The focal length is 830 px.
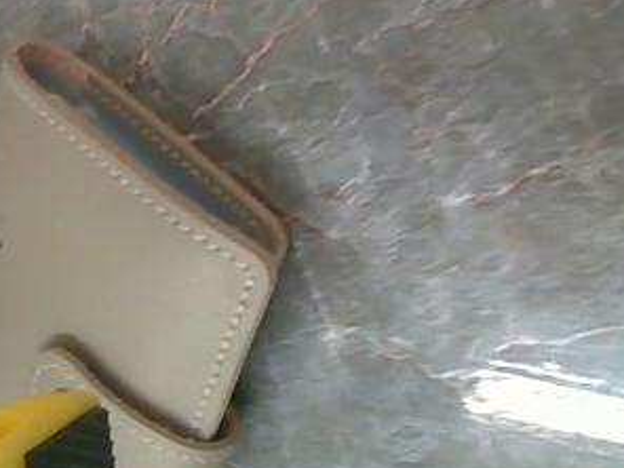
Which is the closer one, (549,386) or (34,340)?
(549,386)

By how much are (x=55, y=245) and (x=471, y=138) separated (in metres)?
0.088

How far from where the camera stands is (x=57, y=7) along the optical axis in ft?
0.598

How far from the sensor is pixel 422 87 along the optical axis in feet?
0.442

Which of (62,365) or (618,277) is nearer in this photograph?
(618,277)

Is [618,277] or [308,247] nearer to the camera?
[618,277]

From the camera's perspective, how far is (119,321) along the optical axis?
0.549 ft

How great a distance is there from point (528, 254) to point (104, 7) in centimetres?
10.2

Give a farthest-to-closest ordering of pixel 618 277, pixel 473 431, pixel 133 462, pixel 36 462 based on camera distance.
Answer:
pixel 133 462 > pixel 473 431 > pixel 618 277 > pixel 36 462

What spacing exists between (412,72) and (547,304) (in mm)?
44

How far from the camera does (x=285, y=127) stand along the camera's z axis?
0.505ft

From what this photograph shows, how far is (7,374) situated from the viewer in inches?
7.61

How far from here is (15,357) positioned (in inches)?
7.47

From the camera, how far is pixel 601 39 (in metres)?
0.115

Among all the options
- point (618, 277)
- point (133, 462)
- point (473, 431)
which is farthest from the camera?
point (133, 462)

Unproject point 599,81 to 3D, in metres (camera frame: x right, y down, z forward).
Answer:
(0.043, -0.022, 0.117)

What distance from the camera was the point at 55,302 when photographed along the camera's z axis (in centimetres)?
17.7

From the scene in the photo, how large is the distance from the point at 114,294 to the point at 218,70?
0.047 metres

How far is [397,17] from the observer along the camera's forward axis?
134mm

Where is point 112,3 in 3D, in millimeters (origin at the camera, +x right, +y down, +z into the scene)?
(-41, -48, 172)

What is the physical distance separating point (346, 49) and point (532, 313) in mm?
55

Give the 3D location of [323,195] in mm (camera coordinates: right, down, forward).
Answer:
(2, -7, 153)
